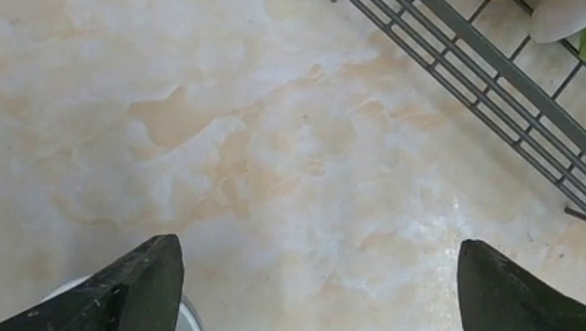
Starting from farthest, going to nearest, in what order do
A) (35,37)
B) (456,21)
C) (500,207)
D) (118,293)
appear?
(500,207) → (35,37) → (456,21) → (118,293)

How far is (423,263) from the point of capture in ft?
1.095

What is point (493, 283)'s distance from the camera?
0.384 feet

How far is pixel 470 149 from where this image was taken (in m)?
0.342

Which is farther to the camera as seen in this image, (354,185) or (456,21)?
(354,185)

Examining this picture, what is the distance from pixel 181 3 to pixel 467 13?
0.508 ft

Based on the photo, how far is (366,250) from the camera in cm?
33.0

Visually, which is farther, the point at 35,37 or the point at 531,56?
the point at 531,56

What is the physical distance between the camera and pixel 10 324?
3.70 inches

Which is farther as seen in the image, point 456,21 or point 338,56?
point 338,56

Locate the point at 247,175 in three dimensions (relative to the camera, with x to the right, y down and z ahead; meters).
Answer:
(-0.023, 0.005, 0.325)

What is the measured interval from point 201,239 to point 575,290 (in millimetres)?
207

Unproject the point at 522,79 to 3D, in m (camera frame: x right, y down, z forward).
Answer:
(0.084, -0.031, 0.228)

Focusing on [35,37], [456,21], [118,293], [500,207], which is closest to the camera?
[118,293]

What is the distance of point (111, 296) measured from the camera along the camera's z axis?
104 mm

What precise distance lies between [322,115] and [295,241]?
2.65 inches

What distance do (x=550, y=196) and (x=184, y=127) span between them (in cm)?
20.4

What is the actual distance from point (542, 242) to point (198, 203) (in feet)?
0.620

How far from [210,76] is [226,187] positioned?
0.189 ft

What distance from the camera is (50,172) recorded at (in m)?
0.312

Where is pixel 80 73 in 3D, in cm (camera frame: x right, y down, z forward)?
(-10.6, -4.6, 31.8)

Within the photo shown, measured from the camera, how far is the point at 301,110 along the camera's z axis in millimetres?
331

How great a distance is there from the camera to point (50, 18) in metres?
0.318
